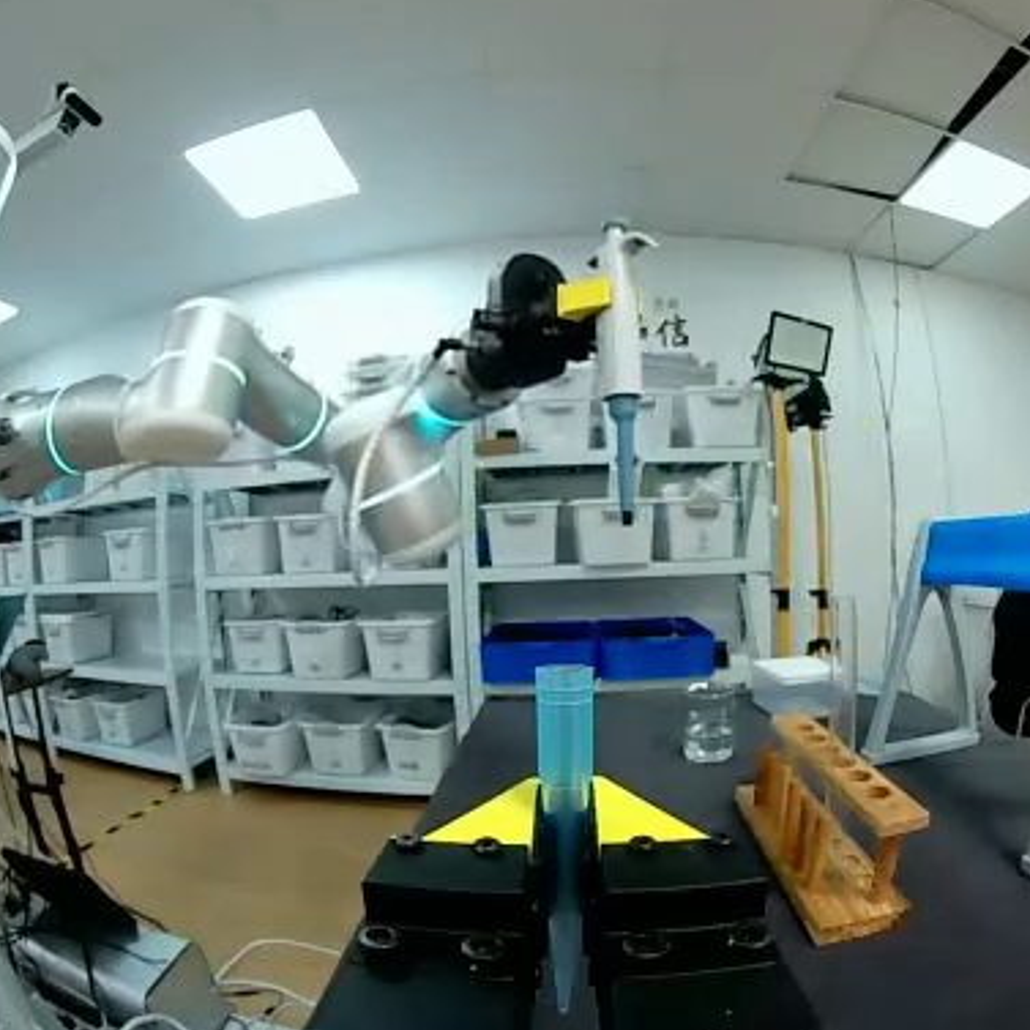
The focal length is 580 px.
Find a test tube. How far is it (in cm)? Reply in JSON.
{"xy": [566, 717], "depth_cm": 13.5}
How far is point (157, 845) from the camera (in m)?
1.57
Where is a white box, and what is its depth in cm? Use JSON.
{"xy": [607, 539], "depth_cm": 202.5}
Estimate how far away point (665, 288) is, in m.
2.58
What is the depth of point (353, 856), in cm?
172.2
